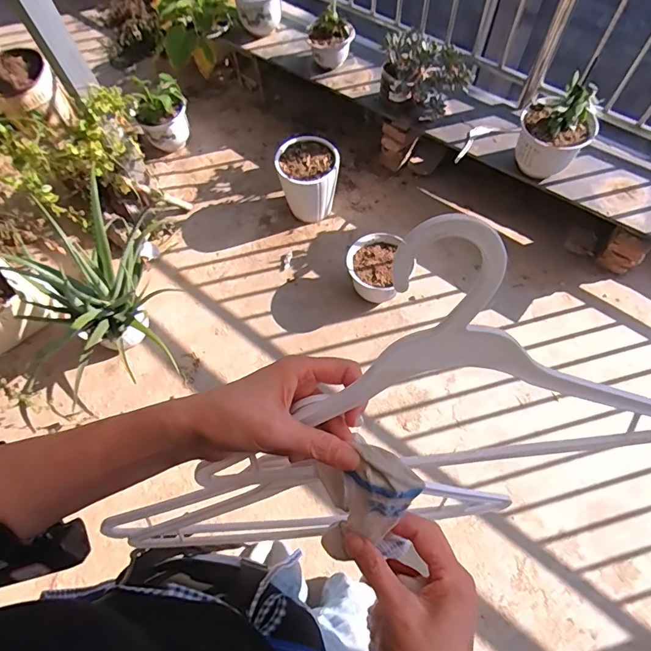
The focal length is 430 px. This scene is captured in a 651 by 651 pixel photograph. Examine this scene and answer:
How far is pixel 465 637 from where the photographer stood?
11.35 inches

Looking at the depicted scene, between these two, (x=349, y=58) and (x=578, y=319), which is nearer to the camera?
(x=578, y=319)

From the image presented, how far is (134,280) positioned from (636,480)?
173.7 centimetres

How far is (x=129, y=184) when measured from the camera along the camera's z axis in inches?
68.24

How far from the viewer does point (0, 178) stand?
5.299ft

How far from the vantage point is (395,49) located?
1595mm

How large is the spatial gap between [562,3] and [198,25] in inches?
65.26

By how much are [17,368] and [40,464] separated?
5.417 ft

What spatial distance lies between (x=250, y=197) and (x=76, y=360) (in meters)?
0.97

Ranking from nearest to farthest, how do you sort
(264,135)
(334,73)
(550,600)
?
(550,600) → (334,73) → (264,135)

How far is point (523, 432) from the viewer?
1.40 metres

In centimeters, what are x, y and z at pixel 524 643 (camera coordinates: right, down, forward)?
(52.7, 84.2, 114.4)

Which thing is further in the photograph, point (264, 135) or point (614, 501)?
point (264, 135)

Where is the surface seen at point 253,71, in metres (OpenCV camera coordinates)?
(-0.358, -1.265, 2.153)

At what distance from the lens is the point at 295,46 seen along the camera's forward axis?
1923 millimetres

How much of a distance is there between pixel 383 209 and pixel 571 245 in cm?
77.7

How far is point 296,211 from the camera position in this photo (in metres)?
1.89

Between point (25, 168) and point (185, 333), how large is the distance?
0.84 metres

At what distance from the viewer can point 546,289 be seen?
1.63m

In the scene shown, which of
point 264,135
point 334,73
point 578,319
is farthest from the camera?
point 264,135

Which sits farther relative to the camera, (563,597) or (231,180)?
(231,180)

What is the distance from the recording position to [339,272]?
5.708 ft

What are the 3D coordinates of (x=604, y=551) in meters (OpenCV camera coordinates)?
(0.806, 0.653, 1.246)
